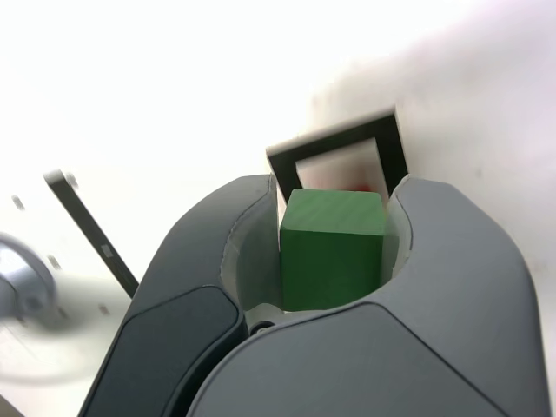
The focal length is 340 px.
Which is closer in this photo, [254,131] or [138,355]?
[138,355]

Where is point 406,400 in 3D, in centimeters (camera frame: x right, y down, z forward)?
(1.9, 2.8, 4.9)

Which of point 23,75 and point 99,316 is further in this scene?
point 99,316

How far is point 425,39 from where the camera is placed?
0.700ft

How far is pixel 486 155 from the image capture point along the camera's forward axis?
244mm

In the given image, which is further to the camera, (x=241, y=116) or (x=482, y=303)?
(x=241, y=116)

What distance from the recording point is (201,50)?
23.0 cm

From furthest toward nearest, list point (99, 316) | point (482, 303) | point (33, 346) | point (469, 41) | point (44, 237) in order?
point (33, 346)
point (99, 316)
point (44, 237)
point (469, 41)
point (482, 303)

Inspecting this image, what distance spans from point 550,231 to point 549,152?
2.69 inches

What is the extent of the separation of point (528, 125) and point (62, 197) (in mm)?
371

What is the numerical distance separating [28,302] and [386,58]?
0.392 metres

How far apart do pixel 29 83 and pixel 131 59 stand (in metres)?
0.085

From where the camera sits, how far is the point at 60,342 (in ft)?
1.284

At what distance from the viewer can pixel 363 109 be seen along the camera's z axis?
0.779 feet

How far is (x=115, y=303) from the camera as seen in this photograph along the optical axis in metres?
0.352

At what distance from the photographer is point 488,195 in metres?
0.257

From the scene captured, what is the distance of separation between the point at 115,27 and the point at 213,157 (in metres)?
0.109

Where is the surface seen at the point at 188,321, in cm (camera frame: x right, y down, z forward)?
(-1.8, 2.2, 6.8)

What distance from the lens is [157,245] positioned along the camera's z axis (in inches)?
12.23

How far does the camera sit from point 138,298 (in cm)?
7.4

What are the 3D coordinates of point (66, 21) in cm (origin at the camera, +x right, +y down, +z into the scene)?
(-14.3, -12.8, 22.9)

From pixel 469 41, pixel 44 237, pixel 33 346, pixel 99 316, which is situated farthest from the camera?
pixel 33 346

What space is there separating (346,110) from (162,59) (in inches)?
5.24
